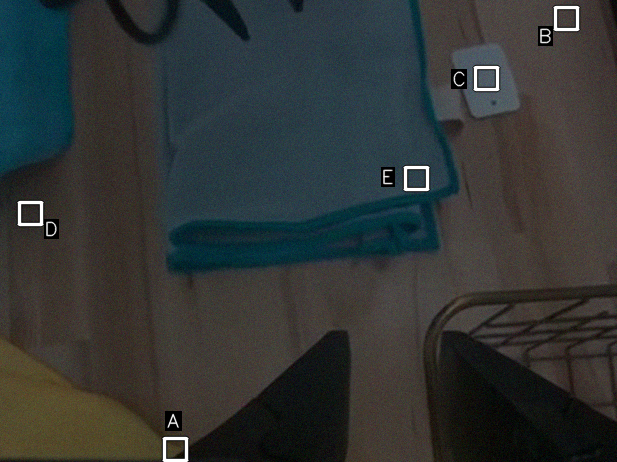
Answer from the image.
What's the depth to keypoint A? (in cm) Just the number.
28.8

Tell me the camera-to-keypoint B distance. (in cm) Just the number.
36.1

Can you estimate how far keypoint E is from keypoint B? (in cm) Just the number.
15.8

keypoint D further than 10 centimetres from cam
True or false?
true

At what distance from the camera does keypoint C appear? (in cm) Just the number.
35.0

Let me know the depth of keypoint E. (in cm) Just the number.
33.2

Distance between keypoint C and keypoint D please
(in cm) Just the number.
29.4

